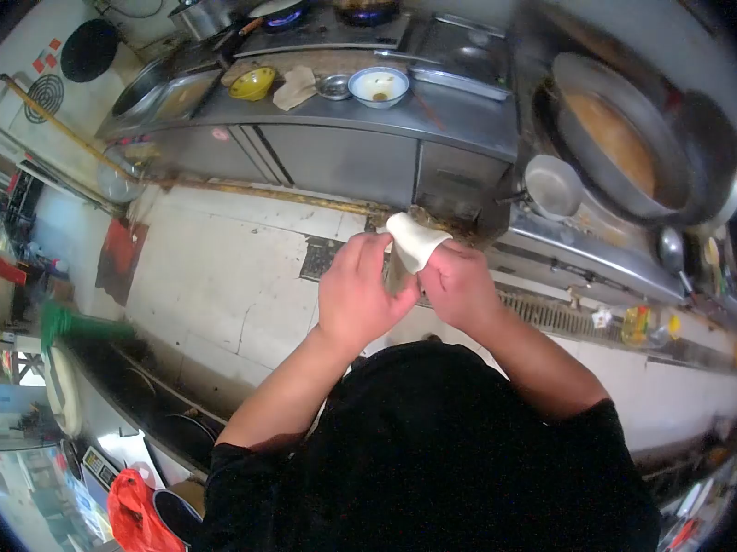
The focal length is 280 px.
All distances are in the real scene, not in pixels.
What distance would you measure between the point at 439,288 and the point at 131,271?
2.379 m

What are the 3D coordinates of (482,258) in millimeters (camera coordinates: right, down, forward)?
(116, -18, 273)

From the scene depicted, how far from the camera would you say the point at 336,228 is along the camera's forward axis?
1544 mm

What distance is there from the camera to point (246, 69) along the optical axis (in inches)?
36.09

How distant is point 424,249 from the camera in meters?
0.291

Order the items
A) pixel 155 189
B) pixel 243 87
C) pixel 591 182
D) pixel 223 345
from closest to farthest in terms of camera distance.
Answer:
pixel 591 182 → pixel 243 87 → pixel 223 345 → pixel 155 189

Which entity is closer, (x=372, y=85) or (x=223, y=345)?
(x=372, y=85)

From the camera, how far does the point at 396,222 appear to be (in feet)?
1.017

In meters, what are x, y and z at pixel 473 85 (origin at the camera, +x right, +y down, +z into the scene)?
(0.370, -0.660, 0.772)

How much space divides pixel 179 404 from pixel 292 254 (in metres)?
1.028

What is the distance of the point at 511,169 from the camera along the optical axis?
2.712 feet

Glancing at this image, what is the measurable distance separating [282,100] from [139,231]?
172.5 centimetres

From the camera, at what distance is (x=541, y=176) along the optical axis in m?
0.782

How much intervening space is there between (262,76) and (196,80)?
49.4 cm

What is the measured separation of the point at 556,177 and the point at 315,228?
4.067 feet

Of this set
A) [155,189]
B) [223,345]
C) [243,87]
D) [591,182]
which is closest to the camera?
[591,182]

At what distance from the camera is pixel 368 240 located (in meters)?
0.302

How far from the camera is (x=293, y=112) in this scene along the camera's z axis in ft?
3.013

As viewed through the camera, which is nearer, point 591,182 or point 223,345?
point 591,182

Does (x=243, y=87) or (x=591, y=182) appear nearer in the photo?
(x=591, y=182)

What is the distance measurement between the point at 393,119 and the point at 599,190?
824mm

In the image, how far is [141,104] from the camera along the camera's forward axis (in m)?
1.098

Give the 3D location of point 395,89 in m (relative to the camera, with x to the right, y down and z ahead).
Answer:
(0.095, -0.627, 0.798)
